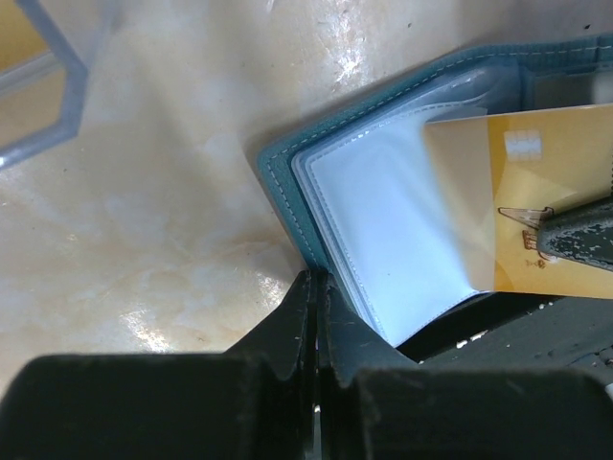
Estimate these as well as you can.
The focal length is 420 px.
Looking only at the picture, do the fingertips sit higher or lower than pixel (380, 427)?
higher
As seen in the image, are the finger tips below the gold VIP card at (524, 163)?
yes
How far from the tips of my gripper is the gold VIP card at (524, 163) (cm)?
7.8 cm
